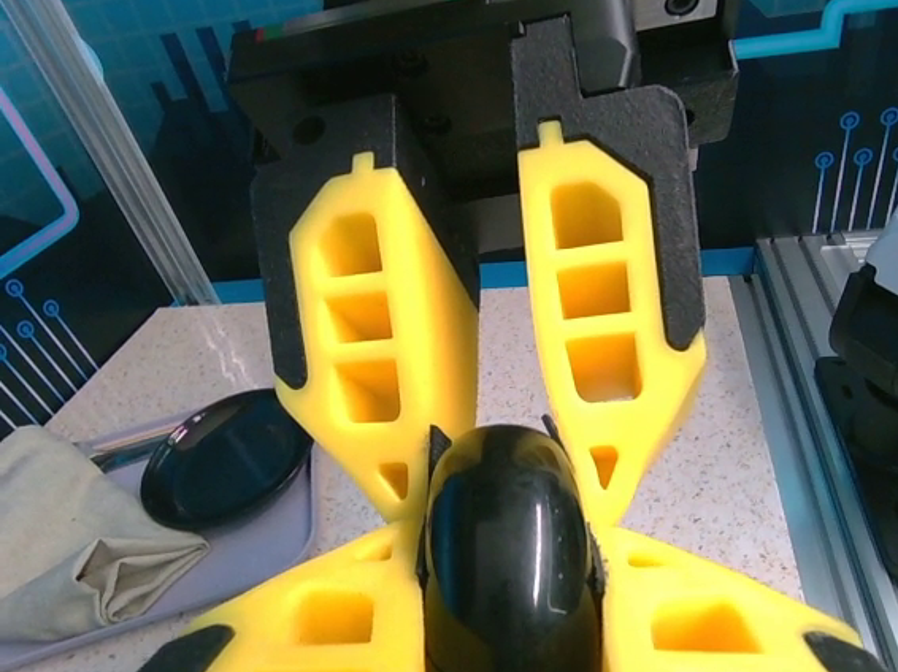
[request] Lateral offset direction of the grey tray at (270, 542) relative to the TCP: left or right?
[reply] Left
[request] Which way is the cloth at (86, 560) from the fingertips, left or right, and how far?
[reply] Left: 28.6 cm
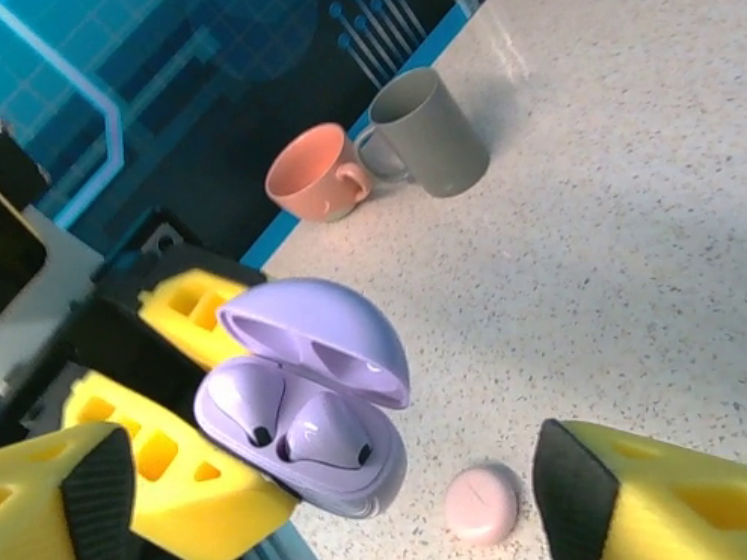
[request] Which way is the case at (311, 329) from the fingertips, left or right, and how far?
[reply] Left: 0.4 cm
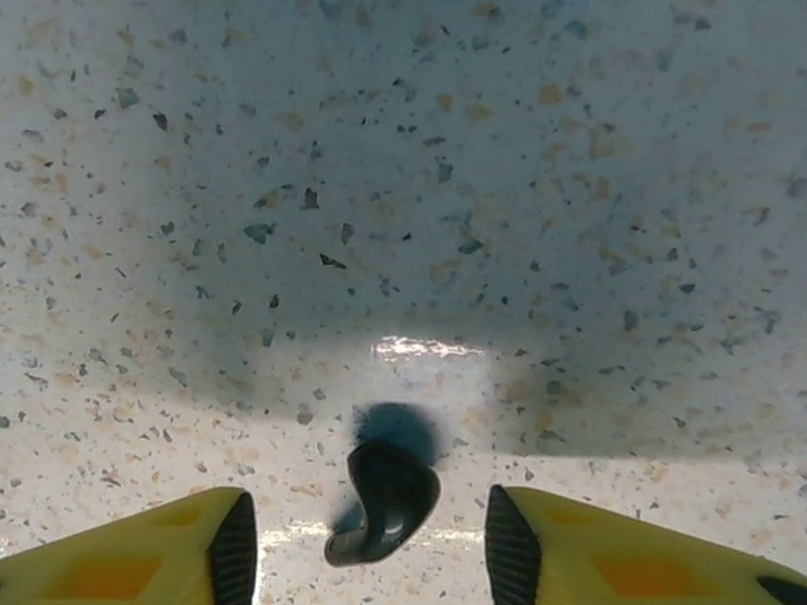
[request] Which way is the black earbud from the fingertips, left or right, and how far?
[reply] Right: 0.5 cm
